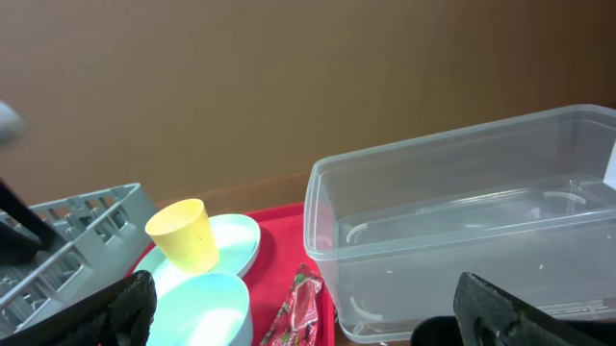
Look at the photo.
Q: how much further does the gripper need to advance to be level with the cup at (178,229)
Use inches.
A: ~9.1 in.
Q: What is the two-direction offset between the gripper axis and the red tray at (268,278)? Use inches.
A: Left: 1.8 in, then down: 8.0 in.
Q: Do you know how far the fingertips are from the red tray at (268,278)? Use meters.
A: ~0.301 m.
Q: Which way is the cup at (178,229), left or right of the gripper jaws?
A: Left.
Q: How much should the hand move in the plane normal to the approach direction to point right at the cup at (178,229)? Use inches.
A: Left: 5.9 in, then down: 5.6 in.
